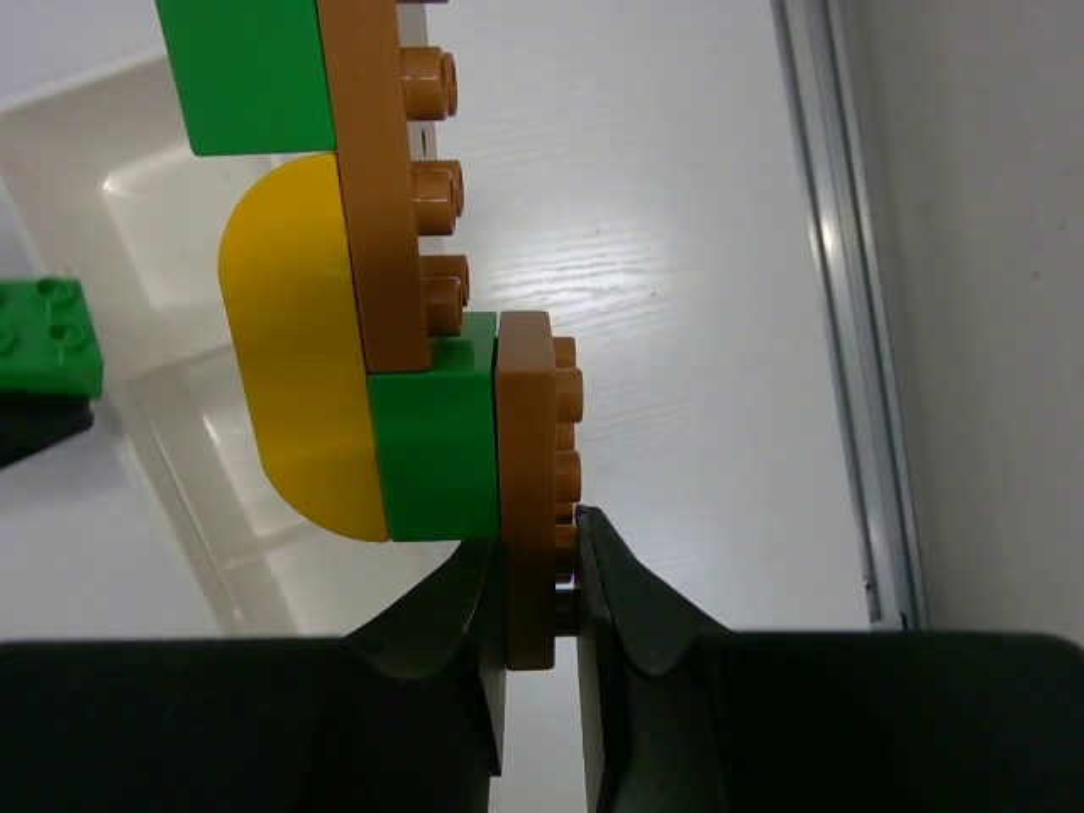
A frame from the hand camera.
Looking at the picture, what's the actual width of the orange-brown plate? 0.5 inches.
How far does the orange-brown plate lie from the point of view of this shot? 4.4 inches.
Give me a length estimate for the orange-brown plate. 2.7 inches.
